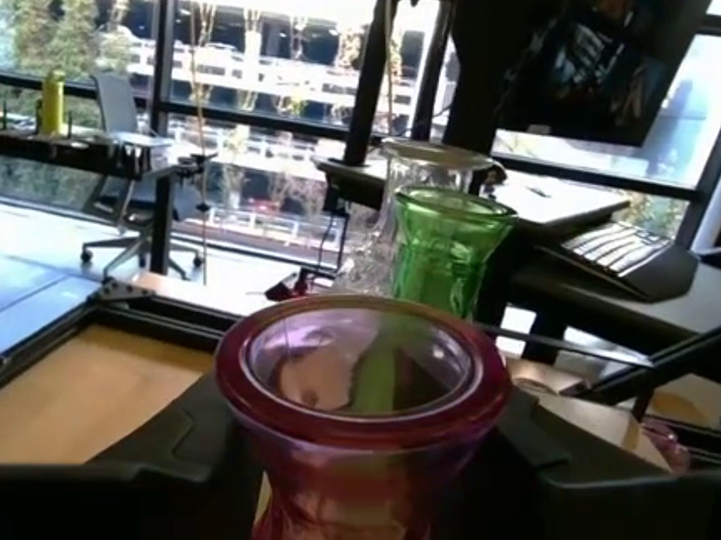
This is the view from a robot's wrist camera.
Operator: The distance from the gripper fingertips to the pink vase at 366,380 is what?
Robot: 1.8 cm.
